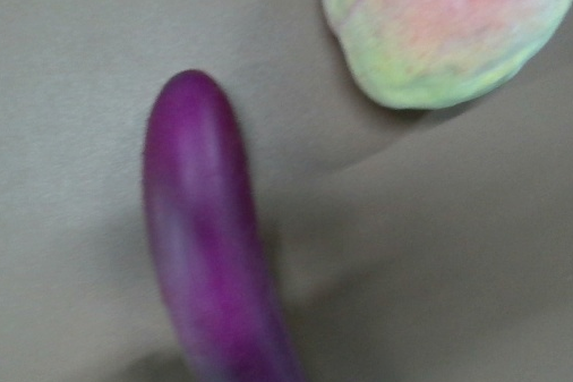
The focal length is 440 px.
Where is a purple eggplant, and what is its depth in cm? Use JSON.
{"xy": [216, 287], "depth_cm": 14.8}
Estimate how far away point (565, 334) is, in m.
0.208
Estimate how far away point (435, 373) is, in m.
0.203
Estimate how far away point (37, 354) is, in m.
0.181
